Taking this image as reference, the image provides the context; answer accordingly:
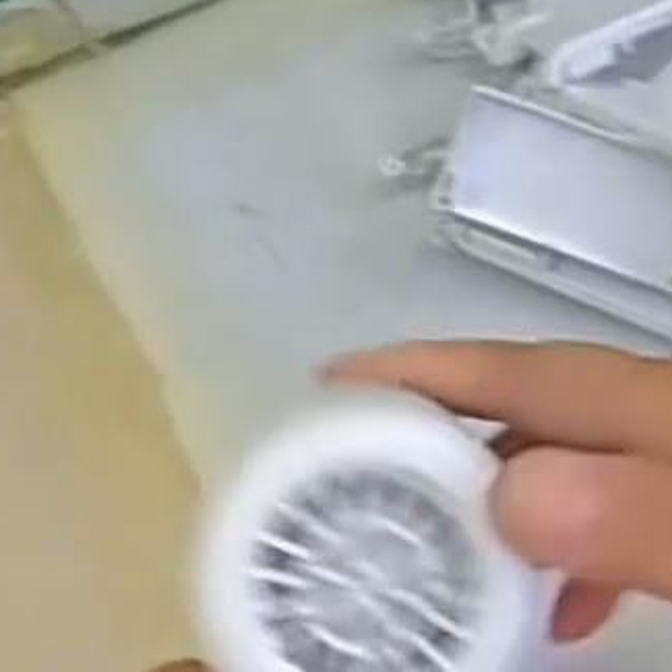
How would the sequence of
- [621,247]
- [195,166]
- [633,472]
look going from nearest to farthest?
1. [633,472]
2. [621,247]
3. [195,166]

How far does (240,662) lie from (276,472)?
3.1 cm

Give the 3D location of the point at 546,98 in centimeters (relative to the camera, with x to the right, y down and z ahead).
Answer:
(6.5, -7.4, 44.1)

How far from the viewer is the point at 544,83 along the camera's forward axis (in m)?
0.440

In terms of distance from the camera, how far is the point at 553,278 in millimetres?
439

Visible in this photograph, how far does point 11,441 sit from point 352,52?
178 mm

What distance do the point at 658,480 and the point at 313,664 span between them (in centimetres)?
6.3

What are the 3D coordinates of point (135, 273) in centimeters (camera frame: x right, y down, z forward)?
(-6.4, -2.0, 46.1)

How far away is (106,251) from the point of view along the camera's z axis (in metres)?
0.465

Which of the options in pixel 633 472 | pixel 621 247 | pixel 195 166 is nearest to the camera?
pixel 633 472

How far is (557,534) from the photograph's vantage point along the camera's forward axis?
233 mm

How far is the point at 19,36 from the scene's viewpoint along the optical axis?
1.729 ft

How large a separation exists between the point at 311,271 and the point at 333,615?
0.228 metres

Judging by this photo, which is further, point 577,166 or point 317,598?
point 577,166

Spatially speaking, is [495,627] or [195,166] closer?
[495,627]

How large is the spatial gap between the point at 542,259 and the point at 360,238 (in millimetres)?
60

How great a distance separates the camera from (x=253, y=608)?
9.40 inches

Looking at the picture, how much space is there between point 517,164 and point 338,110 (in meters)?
0.083

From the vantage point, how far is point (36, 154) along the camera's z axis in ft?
1.594

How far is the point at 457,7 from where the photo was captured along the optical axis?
0.501m

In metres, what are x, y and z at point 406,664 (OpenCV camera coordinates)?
(0.011, 0.053, 0.240)

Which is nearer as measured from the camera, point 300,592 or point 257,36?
point 300,592

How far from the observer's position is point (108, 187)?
47.7 cm
